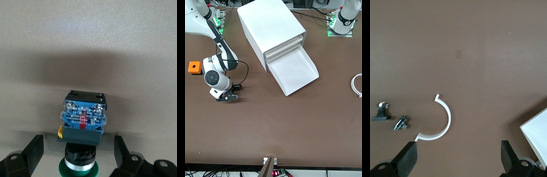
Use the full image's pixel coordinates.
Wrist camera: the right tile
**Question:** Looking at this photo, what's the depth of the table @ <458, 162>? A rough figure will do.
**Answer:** It's 0.58 m away.

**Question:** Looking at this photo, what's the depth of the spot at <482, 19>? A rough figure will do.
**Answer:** It's 0.52 m away.

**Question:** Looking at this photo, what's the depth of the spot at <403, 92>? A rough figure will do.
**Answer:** It's 0.54 m away.

